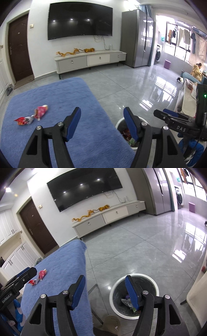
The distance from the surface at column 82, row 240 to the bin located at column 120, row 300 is 1.50 metres.
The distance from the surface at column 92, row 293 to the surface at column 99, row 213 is 1.38 metres.
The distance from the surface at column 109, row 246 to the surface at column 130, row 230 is 0.50 metres.
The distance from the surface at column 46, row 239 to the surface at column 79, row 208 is 1.57 metres.
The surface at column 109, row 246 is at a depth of 1.14 metres.
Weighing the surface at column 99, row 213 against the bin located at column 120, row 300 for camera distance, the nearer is the bin located at column 120, row 300.
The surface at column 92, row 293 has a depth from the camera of 0.68 metres.
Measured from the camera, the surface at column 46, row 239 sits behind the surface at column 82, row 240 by 0.40 metres.
